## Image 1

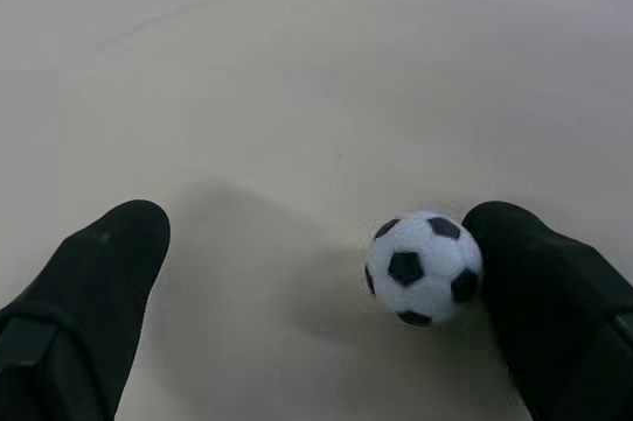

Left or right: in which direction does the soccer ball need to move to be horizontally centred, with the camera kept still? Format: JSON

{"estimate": "left"}

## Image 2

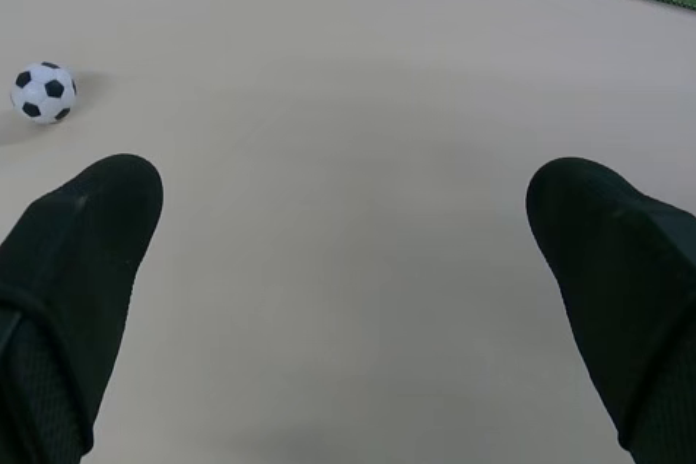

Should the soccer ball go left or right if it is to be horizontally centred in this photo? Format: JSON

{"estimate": "right"}

